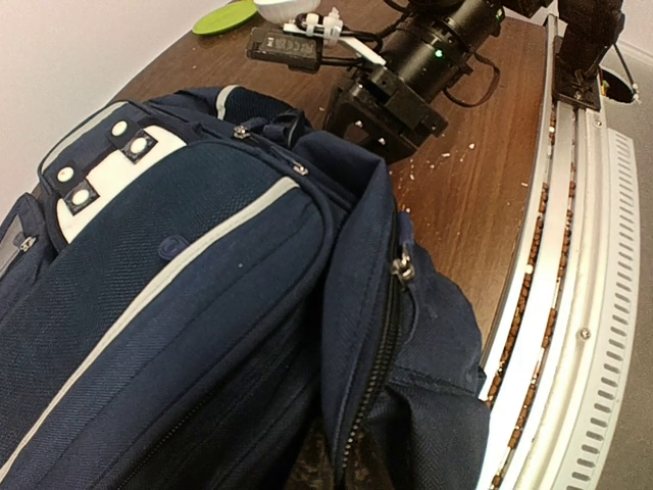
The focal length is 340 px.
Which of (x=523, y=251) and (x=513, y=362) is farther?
(x=523, y=251)

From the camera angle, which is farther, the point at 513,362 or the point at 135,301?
the point at 513,362

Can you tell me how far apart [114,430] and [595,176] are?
0.432m

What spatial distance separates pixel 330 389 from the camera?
0.083 meters

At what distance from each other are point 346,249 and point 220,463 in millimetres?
89

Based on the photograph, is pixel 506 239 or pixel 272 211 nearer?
pixel 272 211

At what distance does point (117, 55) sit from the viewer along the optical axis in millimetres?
510

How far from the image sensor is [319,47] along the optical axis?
0.205m

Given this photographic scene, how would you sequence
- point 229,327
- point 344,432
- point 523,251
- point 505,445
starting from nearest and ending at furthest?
point 344,432 < point 229,327 < point 505,445 < point 523,251

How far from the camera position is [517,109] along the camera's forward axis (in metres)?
0.348

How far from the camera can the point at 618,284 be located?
0.771 ft

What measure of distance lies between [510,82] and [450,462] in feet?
1.494

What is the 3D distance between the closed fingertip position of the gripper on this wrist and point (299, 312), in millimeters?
47

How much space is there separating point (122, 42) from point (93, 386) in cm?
70.7

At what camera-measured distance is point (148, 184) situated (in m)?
0.161

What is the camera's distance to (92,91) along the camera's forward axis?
0.498 metres

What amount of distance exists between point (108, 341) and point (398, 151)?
0.707ft

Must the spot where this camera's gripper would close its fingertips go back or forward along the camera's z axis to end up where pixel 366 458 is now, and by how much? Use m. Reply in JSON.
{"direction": "back", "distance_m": 0.023}

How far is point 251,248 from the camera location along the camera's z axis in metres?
0.136

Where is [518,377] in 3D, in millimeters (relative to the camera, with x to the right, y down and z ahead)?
(139, 92, 223)

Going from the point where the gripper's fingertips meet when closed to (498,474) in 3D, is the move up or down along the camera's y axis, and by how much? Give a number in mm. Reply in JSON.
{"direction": "down", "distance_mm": 104}

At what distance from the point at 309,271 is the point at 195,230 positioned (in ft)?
0.182

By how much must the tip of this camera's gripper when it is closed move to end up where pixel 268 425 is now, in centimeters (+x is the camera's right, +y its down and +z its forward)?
(-2.4, 0.7, 1.6)

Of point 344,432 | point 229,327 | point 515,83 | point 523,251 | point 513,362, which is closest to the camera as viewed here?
point 344,432

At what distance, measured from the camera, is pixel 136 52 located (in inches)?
21.41

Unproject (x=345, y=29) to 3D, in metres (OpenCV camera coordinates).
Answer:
(0.007, -0.153, 0.198)

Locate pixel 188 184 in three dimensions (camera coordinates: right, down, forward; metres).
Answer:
(-0.074, -0.036, 0.159)
